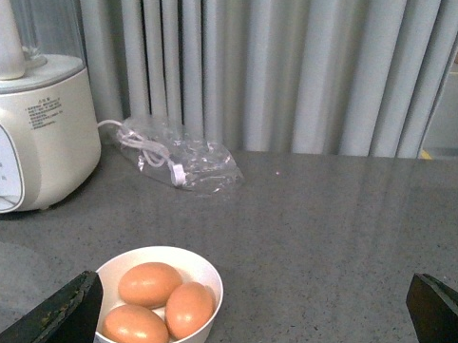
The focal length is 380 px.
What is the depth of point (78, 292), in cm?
8.9
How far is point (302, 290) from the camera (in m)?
0.392
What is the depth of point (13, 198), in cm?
45.6
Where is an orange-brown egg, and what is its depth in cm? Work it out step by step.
Position in the image: (131, 324)
Opposite edges: (104, 325), (164, 325)
Apparent size = 164 - 104 = 60 px
Real size ≈ 4.9 cm
Depth = focal length * real size / apparent size = 380 * 4.9 / 60 = 31.0 cm
